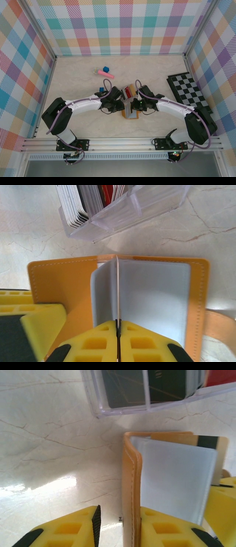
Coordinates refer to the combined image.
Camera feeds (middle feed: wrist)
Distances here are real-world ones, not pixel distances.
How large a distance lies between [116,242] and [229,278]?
0.10m

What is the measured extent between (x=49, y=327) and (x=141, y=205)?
0.10 m

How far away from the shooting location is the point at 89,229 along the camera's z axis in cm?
10.4

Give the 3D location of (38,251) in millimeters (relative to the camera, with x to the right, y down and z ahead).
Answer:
(-120, -35, 223)

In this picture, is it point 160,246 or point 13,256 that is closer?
point 160,246

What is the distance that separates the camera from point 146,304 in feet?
0.43

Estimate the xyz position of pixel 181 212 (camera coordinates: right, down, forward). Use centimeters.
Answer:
(4.8, -4.5, 10.6)

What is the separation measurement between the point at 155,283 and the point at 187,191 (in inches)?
2.84

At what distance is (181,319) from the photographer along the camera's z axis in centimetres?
12.4

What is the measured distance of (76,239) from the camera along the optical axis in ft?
0.56

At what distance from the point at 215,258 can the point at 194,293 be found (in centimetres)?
3.0

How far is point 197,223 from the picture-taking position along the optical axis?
102 millimetres

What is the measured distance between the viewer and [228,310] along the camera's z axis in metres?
0.10

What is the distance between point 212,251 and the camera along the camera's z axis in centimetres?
10.1

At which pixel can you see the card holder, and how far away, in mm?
(62, 280), 122 mm

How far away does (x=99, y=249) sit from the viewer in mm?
156

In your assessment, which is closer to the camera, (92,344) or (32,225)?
(92,344)

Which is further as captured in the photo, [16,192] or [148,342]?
[16,192]
